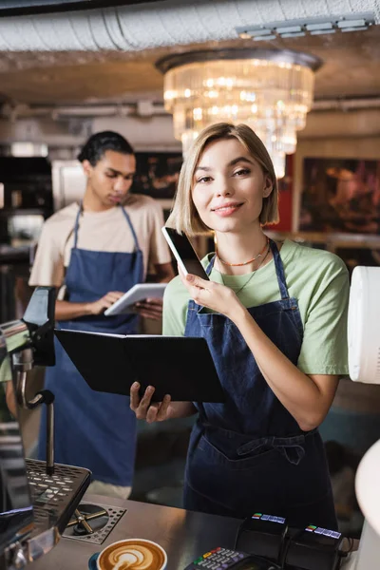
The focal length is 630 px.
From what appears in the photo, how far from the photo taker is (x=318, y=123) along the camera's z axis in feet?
16.0

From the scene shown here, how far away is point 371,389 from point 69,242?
76.5 inches

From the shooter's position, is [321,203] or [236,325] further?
[321,203]

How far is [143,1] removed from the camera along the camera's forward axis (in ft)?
6.18

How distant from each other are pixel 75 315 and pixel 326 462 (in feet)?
4.94

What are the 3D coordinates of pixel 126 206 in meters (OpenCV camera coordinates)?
(-0.30, -0.37, 2.96)

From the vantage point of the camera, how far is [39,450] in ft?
9.32

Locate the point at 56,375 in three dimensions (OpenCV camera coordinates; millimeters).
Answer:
(-625, 425, 2932)

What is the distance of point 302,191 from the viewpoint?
526cm

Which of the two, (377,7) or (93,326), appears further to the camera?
(93,326)

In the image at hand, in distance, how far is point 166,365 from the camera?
60.7 inches

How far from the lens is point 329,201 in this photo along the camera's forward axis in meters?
5.26

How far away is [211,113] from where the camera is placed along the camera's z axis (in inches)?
170

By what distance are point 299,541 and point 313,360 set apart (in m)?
0.44

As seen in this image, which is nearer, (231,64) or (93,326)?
(93,326)

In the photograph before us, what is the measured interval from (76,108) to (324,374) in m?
3.16

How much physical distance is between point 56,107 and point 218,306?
3.14 m

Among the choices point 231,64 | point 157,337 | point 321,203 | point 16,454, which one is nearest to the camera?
point 16,454

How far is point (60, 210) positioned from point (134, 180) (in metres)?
0.42

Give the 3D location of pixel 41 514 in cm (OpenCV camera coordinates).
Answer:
(-29, 45, 123)

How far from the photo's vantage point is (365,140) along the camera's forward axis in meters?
5.03

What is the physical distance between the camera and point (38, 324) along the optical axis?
1.50m

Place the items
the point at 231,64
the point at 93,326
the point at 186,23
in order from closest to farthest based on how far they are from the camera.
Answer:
the point at 186,23 → the point at 93,326 → the point at 231,64
